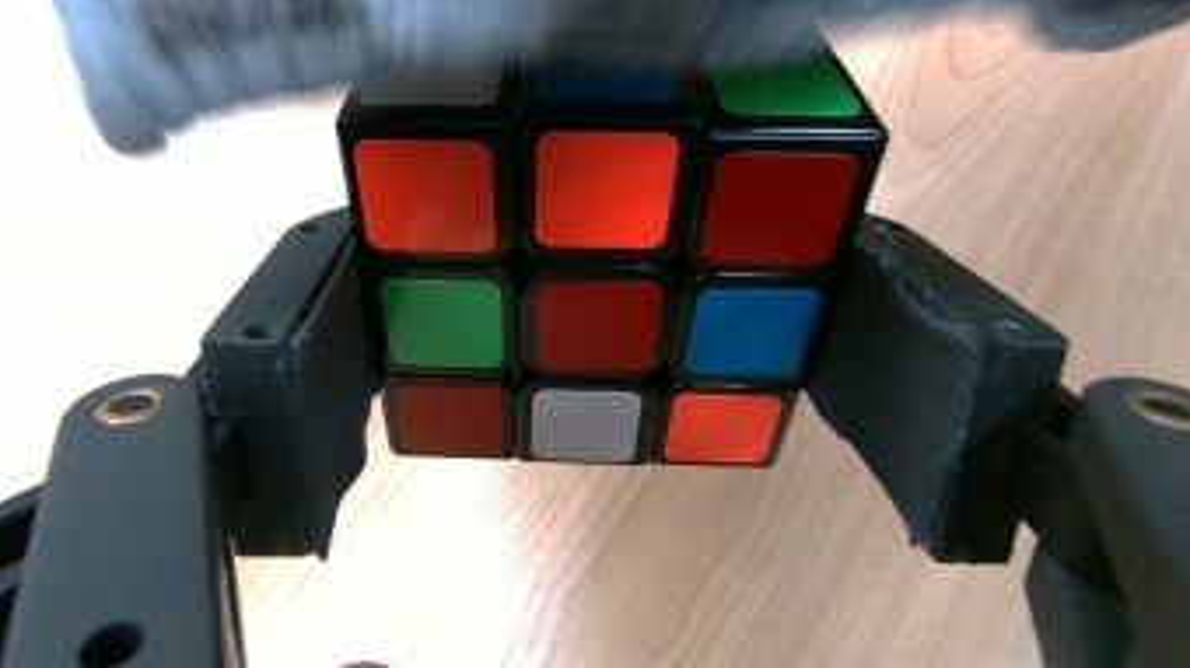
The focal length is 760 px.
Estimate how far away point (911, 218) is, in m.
0.198
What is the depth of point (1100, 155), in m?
0.195
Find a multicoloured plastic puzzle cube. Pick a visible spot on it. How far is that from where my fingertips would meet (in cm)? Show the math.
Where the fingertips would meet: pixel (578, 298), depth ≈ 11.4 cm
Multicoloured plastic puzzle cube: pixel (596, 285), depth ≈ 8.8 cm
Ahead = object depth − fingertip depth = 8.8 − 11.4 = -2.6 cm
Right of the fingertips ≈ 0.0 cm
Down from the fingertips ≈ -0.3 cm
Distance = √(ahead² + right² + down²) = √((-2.6)² + 0.0² + (-0.3)²) = 2.6 cm
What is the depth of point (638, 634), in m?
0.155
